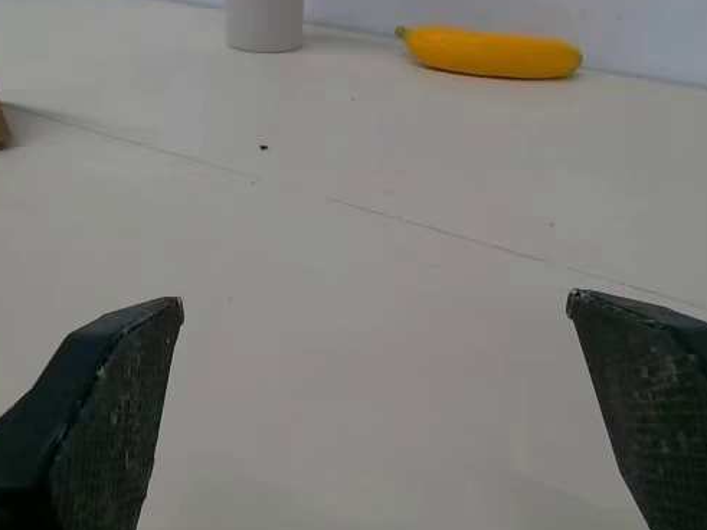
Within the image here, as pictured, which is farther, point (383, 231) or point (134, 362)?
point (383, 231)

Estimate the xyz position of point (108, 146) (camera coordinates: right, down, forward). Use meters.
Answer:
(-0.154, -0.075, 0.347)

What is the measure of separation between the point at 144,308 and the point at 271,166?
25.8 centimetres

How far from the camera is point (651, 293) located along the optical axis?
25.5 cm

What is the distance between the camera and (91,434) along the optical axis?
63mm

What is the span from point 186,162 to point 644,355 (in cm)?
29.8

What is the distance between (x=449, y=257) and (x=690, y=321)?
0.189m

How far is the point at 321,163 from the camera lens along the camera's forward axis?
1.140ft

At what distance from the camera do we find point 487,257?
0.891 ft

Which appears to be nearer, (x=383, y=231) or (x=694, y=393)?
(x=694, y=393)

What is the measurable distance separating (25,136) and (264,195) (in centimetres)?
17.4

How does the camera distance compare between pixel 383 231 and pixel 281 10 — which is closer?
pixel 383 231

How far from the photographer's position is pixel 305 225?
0.283 metres

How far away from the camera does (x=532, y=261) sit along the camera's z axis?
0.271 m

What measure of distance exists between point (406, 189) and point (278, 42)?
31.1cm

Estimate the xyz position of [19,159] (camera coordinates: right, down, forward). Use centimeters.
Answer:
(-20.0, -6.3, 32.5)

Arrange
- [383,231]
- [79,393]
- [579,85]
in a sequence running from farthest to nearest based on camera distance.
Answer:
1. [579,85]
2. [383,231]
3. [79,393]

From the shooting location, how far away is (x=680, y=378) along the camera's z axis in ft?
0.247

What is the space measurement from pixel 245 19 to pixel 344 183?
1.010 ft

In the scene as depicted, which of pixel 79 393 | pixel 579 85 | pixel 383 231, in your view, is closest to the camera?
pixel 79 393

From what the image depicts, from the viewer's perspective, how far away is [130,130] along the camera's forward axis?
0.369 m

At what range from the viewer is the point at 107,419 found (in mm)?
67

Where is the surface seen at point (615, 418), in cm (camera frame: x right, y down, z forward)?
(4.1, 2.4, 9.1)
